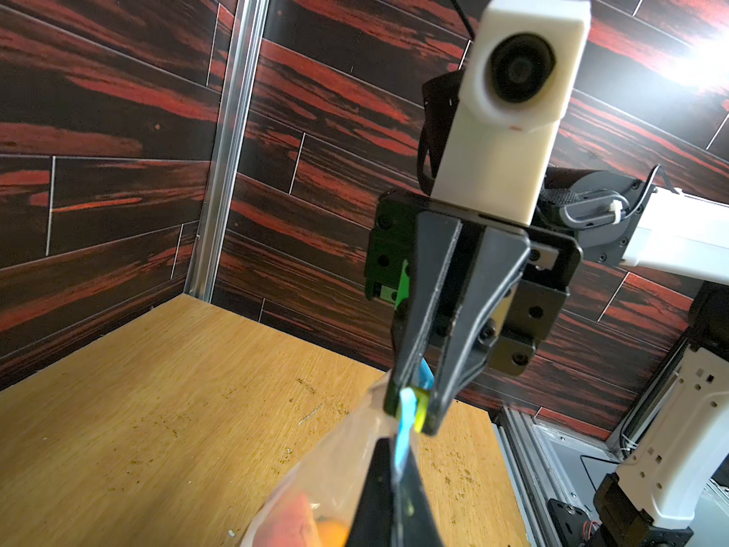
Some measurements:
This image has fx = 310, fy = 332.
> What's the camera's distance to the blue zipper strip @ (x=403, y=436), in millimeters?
approx. 89 mm
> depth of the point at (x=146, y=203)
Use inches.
approx. 18.7 in
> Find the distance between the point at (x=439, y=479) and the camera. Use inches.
approx. 18.1 in
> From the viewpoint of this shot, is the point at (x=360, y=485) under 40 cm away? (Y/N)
Y
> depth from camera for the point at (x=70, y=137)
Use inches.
approx. 13.6 in
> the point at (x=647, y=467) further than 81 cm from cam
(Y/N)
N
